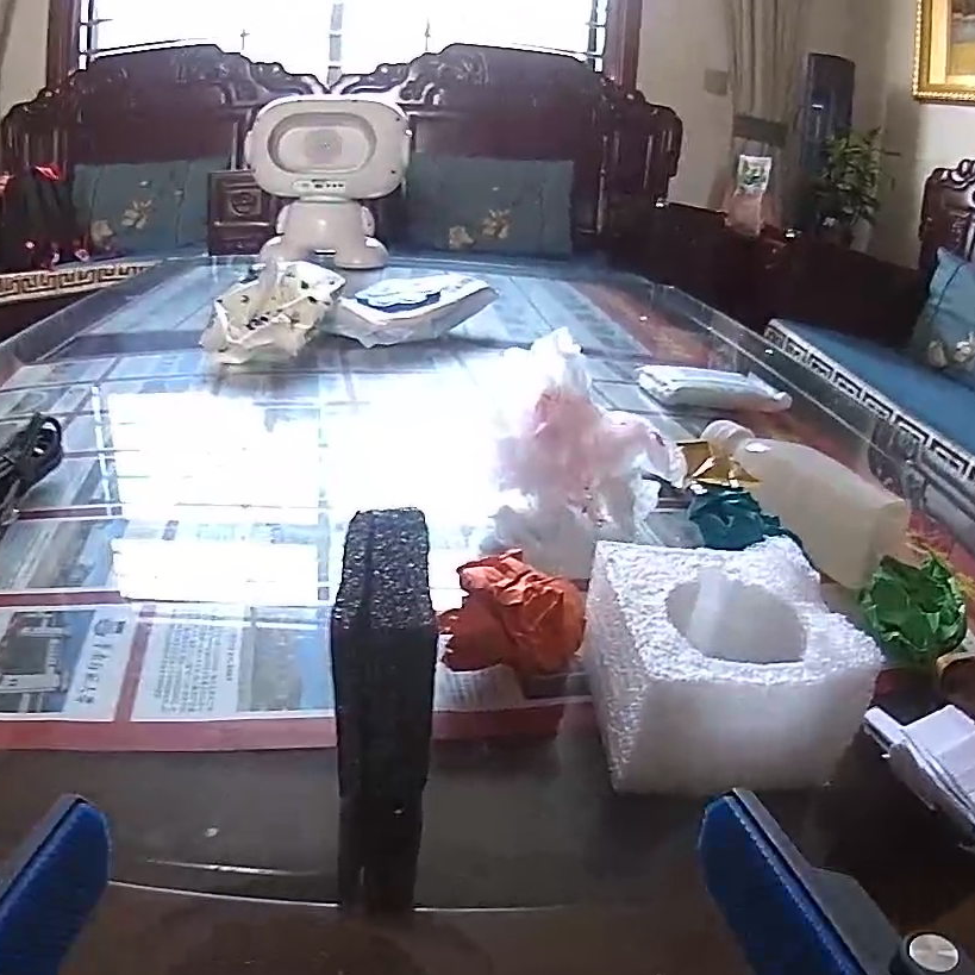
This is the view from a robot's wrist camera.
### What depth does the camera see the black foam block at (386, 706) at?
194 millimeters

### Compare the depth of the white foam block at (731, 676) and the orange paper ball at (513, 617). Which is farther?
the orange paper ball

### Quick check: width of the orange paper ball at (513, 617)?
46 millimeters

